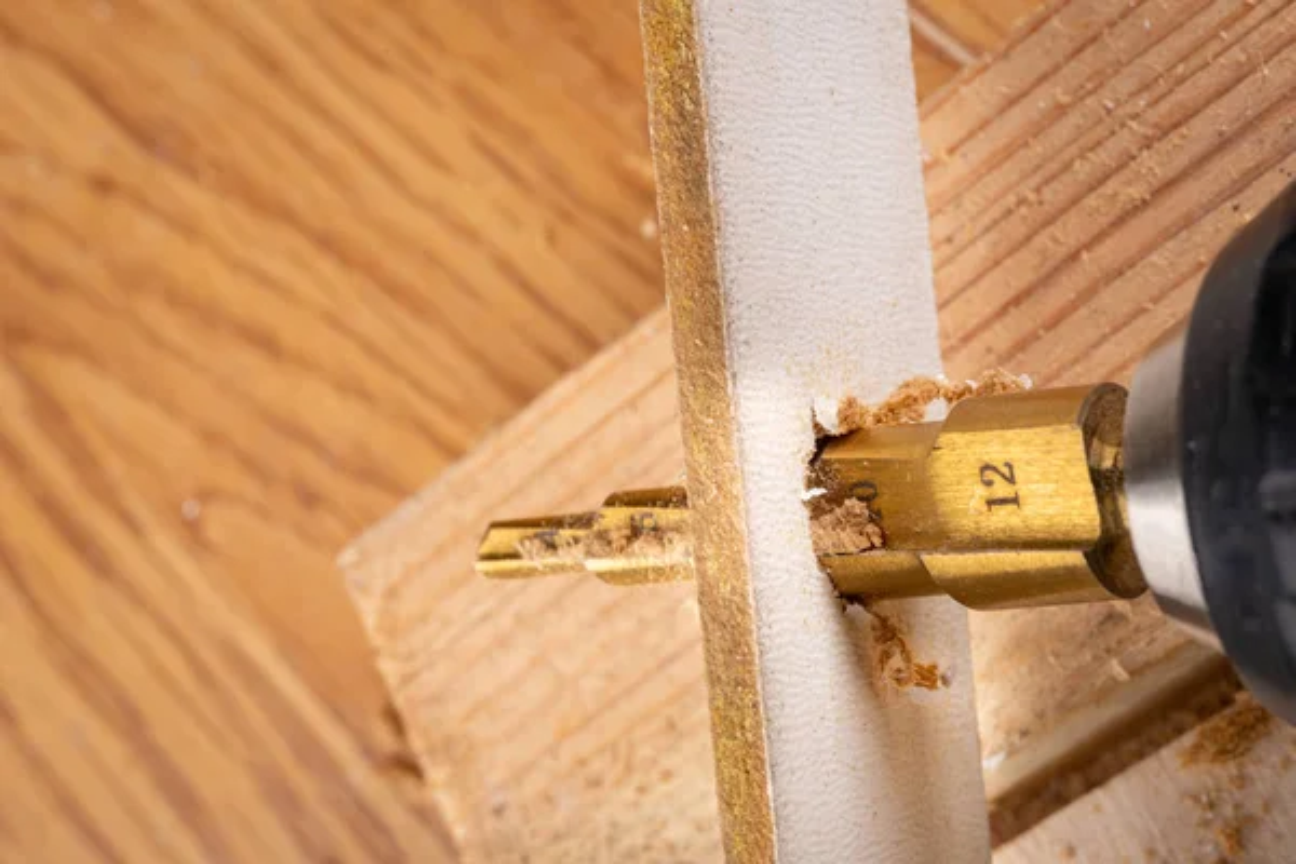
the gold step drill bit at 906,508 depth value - 126 mm
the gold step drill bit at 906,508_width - 10 mm
